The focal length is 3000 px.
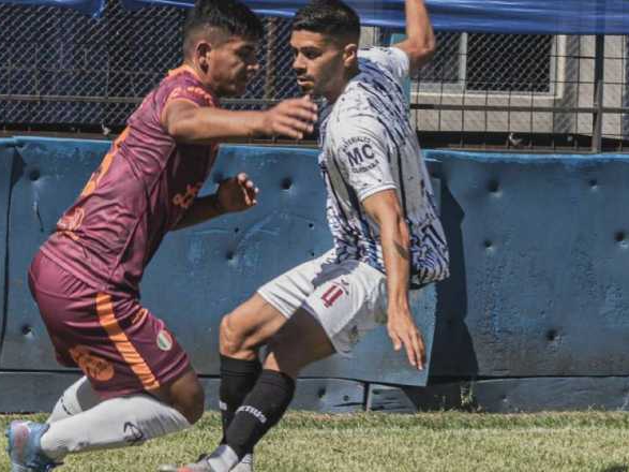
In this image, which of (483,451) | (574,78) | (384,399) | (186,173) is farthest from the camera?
(574,78)

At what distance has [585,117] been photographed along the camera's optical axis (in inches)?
906

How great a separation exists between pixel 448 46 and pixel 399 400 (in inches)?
191

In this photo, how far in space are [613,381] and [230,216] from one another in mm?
2260

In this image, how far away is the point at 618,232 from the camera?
52.1ft

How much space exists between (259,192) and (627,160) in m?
1.99

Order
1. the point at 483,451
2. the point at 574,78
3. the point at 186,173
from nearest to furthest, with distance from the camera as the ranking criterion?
the point at 186,173 < the point at 483,451 < the point at 574,78

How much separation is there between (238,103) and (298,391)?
9.28ft

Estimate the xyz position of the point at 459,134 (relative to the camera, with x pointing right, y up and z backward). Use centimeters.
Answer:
(91, 64, -1886)

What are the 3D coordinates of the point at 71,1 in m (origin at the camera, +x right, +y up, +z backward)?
(-1.38, 1.33, -17.06)

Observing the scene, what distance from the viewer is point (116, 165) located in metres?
9.55

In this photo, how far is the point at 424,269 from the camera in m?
10.8

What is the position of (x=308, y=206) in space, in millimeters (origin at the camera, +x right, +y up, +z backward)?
(-33, 153, -15555)

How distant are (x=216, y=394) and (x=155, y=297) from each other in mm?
615

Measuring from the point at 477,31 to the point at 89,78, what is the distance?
3.34 meters

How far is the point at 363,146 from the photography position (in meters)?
10.2

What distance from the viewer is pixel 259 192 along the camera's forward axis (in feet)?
50.6

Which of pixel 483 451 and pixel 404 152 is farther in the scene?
pixel 483 451

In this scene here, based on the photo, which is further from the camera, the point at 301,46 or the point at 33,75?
the point at 33,75

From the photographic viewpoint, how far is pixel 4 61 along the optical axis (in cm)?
2028

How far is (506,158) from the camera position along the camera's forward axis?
15.8 m

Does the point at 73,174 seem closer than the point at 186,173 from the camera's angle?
No

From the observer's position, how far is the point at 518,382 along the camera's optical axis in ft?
52.0
